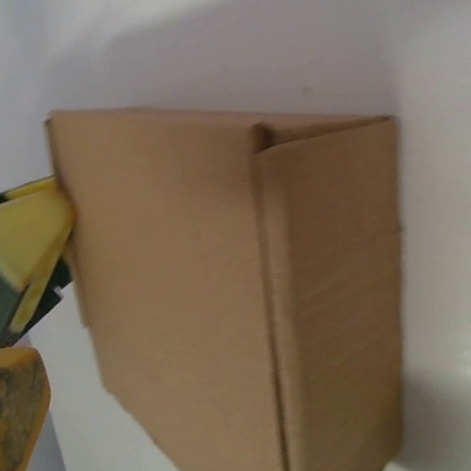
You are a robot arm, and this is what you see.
<question>how much further forward from the gripper tips to the cardboard at pixel (236,235)
I need it in m.</question>
<answer>I'd say 0.030 m.</answer>
<question>The gripper should point straight at the cardboard at pixel (236,235). How far must it move in each in-plane direction (m)?</question>
<answer>The offset is 0.012 m to the left and 0.014 m up.</answer>
